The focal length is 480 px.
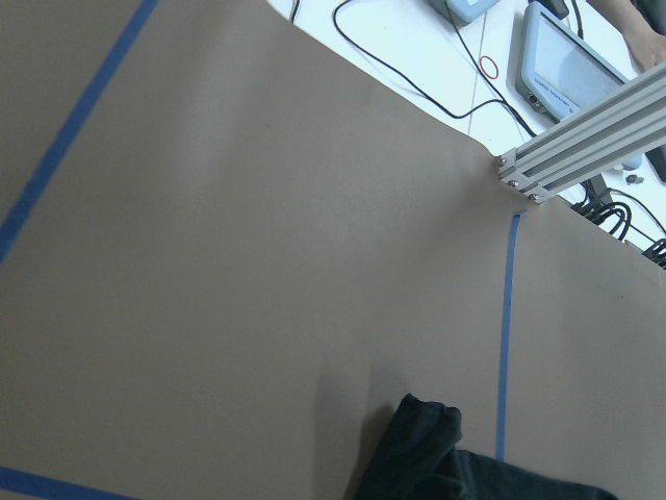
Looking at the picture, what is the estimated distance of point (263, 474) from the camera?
1.026ft

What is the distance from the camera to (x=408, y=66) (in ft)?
2.24

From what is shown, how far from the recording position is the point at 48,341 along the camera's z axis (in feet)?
0.92

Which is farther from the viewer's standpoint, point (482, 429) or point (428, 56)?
point (428, 56)

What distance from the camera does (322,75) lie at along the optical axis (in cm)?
44.5

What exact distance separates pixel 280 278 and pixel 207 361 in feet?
0.27

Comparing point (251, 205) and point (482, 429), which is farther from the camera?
point (482, 429)

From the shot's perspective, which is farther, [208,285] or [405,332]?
[405,332]

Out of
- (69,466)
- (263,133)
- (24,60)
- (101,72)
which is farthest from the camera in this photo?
(263,133)

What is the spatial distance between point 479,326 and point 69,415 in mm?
332

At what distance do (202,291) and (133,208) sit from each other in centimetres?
7.2

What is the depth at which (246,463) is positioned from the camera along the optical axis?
31.0 centimetres

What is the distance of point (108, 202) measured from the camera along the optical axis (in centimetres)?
31.9

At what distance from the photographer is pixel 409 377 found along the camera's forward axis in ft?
1.27

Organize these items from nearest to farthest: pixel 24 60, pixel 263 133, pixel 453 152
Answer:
pixel 24 60
pixel 263 133
pixel 453 152

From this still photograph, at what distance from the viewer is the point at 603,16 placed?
1.10 m

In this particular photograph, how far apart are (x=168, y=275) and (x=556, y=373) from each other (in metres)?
0.38

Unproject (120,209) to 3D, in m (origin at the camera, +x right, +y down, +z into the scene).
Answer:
(-0.141, -0.028, 0.321)

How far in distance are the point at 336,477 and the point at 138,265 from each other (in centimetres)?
19.6

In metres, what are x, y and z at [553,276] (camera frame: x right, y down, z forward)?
(0.236, 0.026, 0.521)

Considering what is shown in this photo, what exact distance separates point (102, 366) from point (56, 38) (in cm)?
22.8

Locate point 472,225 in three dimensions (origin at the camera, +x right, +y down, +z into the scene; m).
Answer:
(0.139, -0.027, 0.483)

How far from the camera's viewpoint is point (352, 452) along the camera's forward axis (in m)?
0.34
